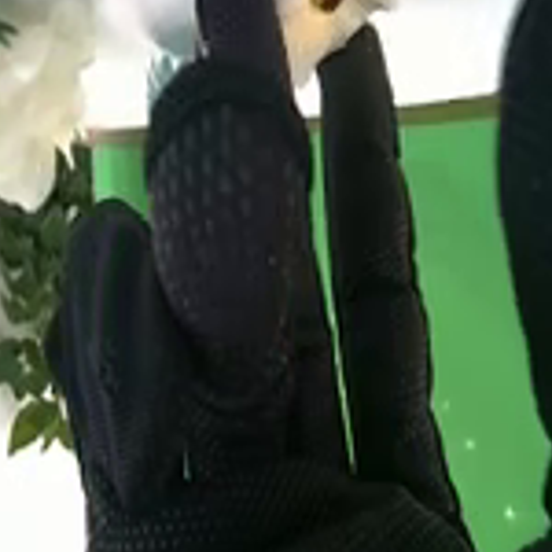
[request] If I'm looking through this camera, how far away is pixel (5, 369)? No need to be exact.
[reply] 258 centimeters
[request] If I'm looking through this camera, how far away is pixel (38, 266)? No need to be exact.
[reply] 261 centimeters
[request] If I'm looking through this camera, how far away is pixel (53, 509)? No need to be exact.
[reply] 298 centimeters
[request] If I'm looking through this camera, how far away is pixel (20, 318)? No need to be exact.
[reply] 261 centimeters
